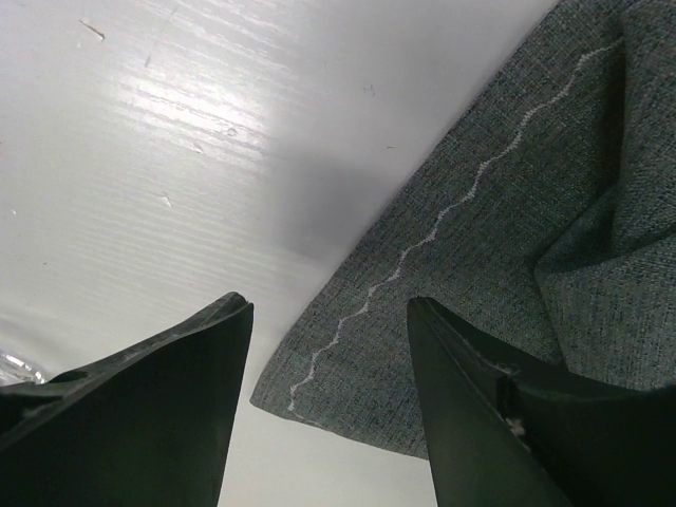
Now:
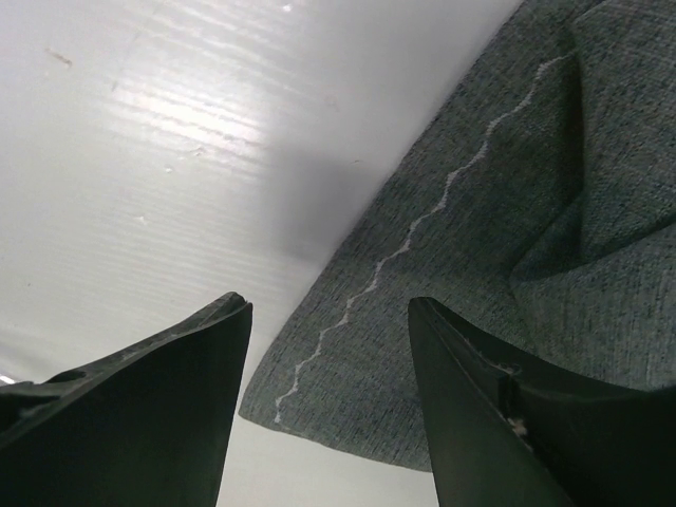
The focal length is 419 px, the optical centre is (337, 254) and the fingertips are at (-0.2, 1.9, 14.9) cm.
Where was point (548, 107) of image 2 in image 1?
[585, 99]
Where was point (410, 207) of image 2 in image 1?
[439, 196]
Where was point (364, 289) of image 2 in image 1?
[387, 278]
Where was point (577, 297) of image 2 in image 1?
[609, 288]
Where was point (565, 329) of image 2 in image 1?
[594, 320]
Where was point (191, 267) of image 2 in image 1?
[213, 251]
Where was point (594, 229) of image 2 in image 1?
[628, 222]
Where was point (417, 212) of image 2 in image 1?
[446, 202]
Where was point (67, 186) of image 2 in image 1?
[91, 162]
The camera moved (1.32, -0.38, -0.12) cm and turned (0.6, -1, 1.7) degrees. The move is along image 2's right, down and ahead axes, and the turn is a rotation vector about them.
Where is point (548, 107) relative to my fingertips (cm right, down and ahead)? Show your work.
In image 1: (585, 99)
Lens distortion: small
With the camera's turn undone = (585, 99) rotated by (-0.6, 1, -1.7) degrees = (589, 95)
Parallax in x = 589 - 548 = 41 px
Pixels from centre = 589 - 337 = 252 px
Depth = (focal length * move right - pixels from centre * move ahead) / parallax = (419 * 1.32 - 252 * (-0.12)) / 41 = (553.08 - (-30.24)) / 41 = 583.32 / 41 = 14.2 cm
Right of the camera = (x - centre x) * depth / focal length = (548 - 337) * 14.2 / 419 = 7.2 cm
Down from the camera = (y - centre y) * depth / focal length = (107 - 254) * 14.2 / 419 = -5.0 cm
Offset = (right, down, depth) - fingertips = (7.2, -5.0, 14.2) - (-0.2, 1.9, 14.9) = (7.4, -6.9, -0.7) cm
Between the fingers? no
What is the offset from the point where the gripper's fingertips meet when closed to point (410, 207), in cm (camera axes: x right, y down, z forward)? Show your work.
In image 1: (439, 196)
Lens distortion: small
With the camera's turn undone = (439, 196) rotated by (-0.6, 1, -1.7) degrees = (445, 197)
Parallax in x = 445 - 410 = 35 px
Pixels from centre = 445 - 337 = 108 px
Depth = (focal length * move right - pixels from centre * move ahead) / parallax = (419 * 1.32 - 108 * (-0.12)) / 35 = (553.08 - (-12.96)) / 35 = 566.04 / 35 = 16.2 cm
Right of the camera = (x - centre x) * depth / focal length = (410 - 337) * 16.2 / 419 = 2.8 cm
Down from the camera = (y - centre y) * depth / focal length = (207 - 254) * 16.2 / 419 = -1.8 cm
Offset = (right, down, depth) - fingertips = (2.8, -1.8, 16.2) - (-0.2, 1.9, 14.9) = (3.0, -3.7, 1.3) cm
Between the fingers? no
